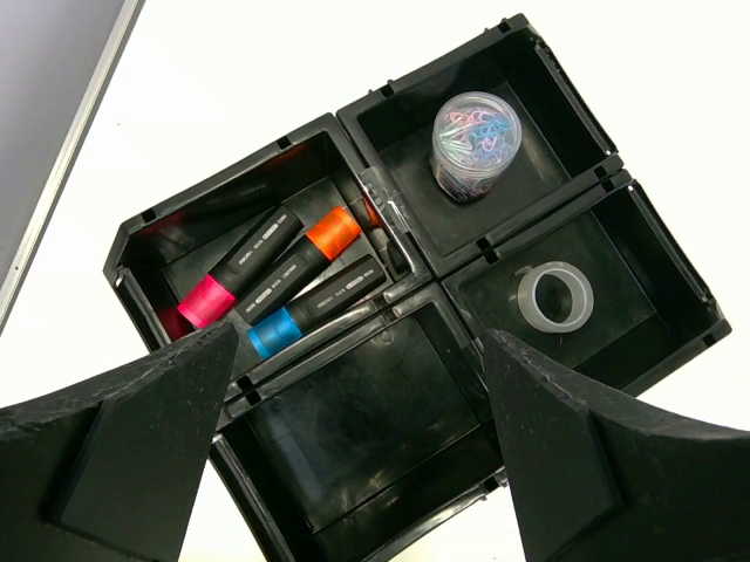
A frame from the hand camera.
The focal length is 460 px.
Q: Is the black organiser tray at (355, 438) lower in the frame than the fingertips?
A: yes
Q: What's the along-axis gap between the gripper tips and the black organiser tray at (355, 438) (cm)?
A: 4.3
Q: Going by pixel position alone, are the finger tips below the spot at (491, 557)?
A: no
